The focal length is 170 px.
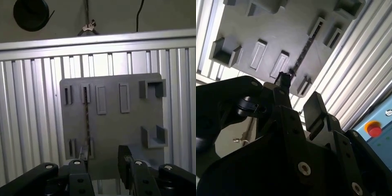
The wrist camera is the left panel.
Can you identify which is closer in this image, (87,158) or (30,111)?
(87,158)

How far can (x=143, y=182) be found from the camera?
0.291ft

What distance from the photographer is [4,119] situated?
0.334 metres

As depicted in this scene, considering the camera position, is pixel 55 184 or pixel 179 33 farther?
pixel 179 33

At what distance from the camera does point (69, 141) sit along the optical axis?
0.322 meters

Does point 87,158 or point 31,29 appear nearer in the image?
point 87,158

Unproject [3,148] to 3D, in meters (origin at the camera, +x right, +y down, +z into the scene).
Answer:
(-0.203, 0.108, 0.339)

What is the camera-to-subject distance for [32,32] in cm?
109.7

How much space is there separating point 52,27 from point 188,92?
3.328ft

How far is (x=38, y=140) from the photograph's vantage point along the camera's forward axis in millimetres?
340

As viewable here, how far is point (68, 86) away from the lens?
0.312 m

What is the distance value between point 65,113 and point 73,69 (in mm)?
91

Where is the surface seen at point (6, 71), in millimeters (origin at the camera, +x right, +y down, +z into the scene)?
(-187, -55, 329)

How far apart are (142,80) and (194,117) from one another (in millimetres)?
138

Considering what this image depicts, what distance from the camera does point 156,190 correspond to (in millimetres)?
81

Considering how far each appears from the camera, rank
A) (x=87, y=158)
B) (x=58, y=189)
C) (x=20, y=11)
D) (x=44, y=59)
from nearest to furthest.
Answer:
(x=58, y=189)
(x=87, y=158)
(x=44, y=59)
(x=20, y=11)

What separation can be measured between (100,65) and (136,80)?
0.081m

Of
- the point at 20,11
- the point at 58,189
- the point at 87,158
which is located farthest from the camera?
the point at 20,11

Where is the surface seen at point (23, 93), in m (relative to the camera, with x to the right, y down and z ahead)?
(-0.154, -0.010, 0.334)

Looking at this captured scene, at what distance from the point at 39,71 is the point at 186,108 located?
31.7 centimetres

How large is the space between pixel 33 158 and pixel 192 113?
0.349 meters

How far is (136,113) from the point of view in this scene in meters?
0.340

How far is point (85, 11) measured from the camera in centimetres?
110.0
